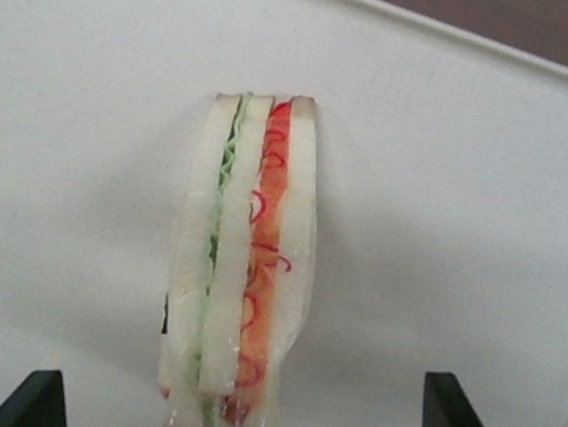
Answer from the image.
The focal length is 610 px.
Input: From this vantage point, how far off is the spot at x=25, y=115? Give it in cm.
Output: 27.9cm.
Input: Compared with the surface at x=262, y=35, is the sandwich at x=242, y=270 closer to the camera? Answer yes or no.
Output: Yes.
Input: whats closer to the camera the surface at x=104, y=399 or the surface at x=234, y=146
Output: The surface at x=234, y=146.
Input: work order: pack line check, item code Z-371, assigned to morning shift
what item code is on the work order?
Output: it's Z-371
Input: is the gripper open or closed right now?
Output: the gripper is open, with its two black fingers well apart.
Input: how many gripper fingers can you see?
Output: there are two gripper fingers in view.
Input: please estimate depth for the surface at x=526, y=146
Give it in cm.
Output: 28.6cm.
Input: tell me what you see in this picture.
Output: a wrapped sandwich with green and reddish-orange fillings lies on a plain white surface, with a dark gripper finger in each bottom corner.
